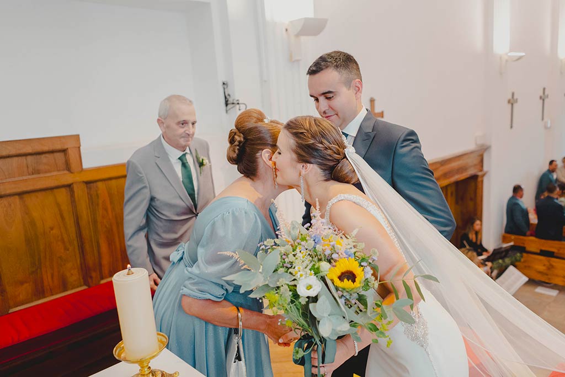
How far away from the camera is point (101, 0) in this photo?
2.97 meters

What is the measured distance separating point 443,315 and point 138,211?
180 centimetres

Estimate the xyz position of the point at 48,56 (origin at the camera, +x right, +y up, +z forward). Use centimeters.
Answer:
(-152, 86, 282)

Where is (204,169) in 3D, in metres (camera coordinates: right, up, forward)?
(-0.54, 0.13, 2.99)

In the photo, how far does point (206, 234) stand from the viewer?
1560 millimetres

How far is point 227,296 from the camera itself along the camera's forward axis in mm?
1666

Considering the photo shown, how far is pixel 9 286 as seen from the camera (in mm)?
2656

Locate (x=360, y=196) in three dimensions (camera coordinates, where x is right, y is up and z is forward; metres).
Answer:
(0.27, -0.03, 1.52)

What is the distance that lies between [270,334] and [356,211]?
0.57 m

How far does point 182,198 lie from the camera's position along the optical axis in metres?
2.80

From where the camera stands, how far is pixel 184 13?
11.4 feet

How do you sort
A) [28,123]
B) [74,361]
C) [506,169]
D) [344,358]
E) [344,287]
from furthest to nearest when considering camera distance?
1. [506,169]
2. [28,123]
3. [74,361]
4. [344,358]
5. [344,287]

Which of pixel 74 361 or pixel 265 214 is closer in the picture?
pixel 265 214

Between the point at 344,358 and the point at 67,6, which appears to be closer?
the point at 344,358

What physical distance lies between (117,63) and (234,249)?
2228mm

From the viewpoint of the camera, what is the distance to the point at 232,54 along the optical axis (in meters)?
3.26

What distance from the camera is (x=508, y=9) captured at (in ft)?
21.3

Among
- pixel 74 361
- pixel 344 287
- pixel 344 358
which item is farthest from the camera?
pixel 74 361

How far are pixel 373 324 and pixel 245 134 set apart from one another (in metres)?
0.87

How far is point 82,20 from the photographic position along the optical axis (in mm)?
2957

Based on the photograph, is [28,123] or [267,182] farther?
[28,123]

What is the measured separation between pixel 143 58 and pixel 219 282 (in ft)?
7.59

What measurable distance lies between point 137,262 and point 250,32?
75.3 inches
